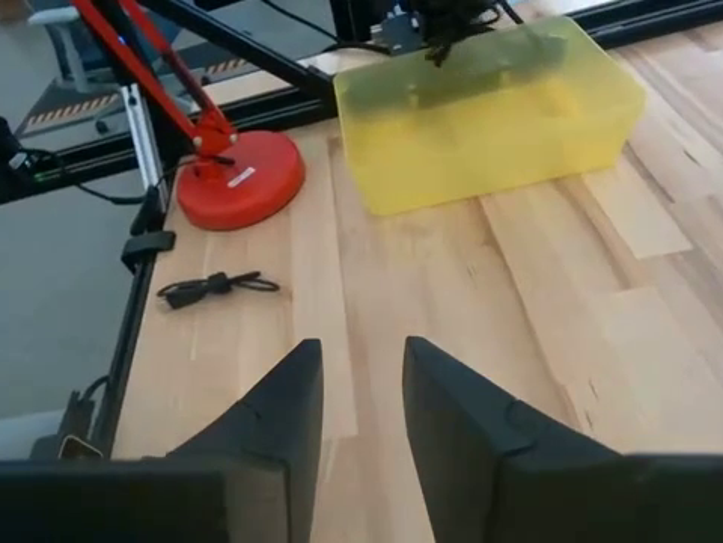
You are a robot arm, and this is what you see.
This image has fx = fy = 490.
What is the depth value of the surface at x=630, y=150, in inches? 18.8
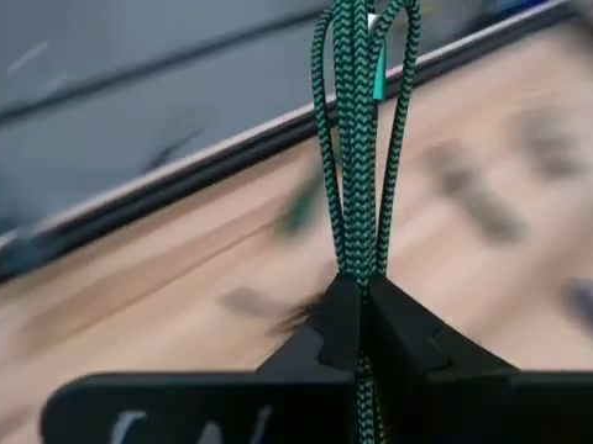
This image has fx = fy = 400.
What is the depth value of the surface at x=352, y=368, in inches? 2.4
